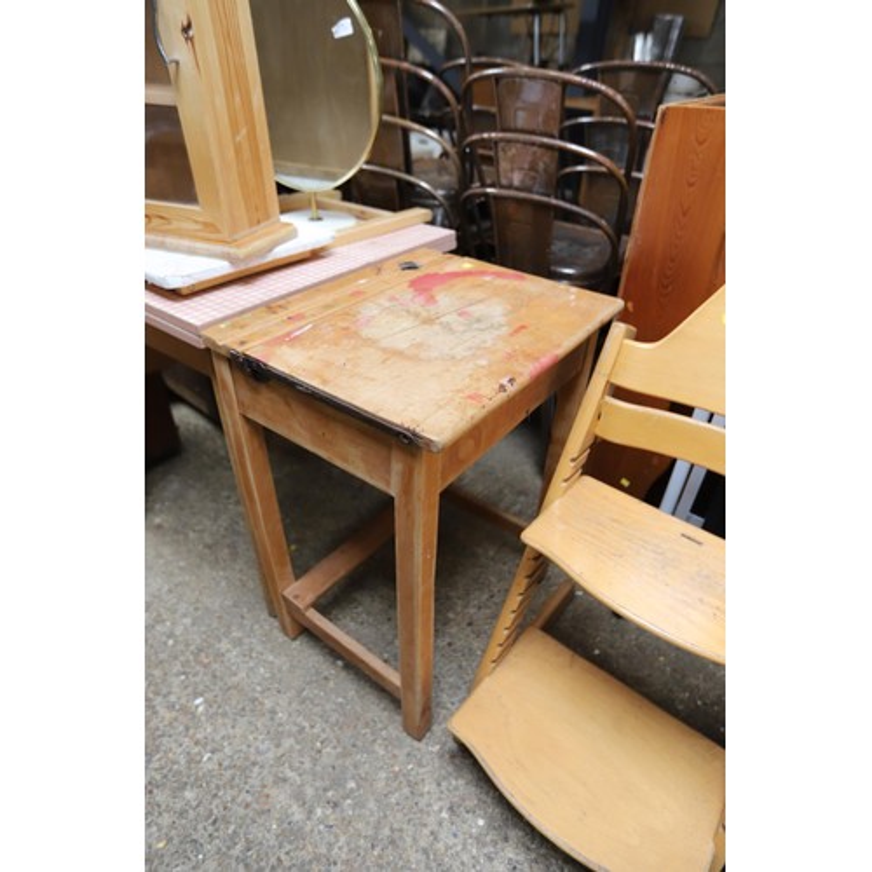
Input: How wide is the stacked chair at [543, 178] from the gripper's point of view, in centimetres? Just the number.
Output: 47.8
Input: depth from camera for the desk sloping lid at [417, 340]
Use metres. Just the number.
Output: 1.136
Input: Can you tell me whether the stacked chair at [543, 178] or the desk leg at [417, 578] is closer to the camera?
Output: desk leg
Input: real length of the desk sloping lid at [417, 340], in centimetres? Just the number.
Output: 71.3
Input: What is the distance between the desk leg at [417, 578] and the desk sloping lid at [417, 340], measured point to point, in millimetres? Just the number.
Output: 404
